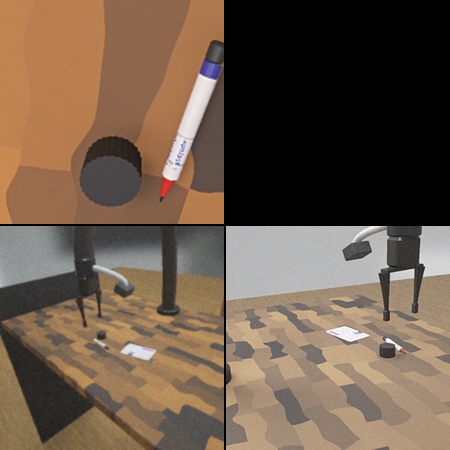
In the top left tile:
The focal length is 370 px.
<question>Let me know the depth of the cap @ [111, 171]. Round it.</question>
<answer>17 cm.</answer>
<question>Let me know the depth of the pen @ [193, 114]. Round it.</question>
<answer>17 cm.</answer>
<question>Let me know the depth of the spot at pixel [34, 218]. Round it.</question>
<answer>21 cm.</answer>
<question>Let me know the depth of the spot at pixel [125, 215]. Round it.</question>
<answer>20 cm.</answer>
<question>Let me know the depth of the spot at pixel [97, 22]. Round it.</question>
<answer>16 cm.</answer>
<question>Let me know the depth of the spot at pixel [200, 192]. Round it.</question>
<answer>19 cm.</answer>
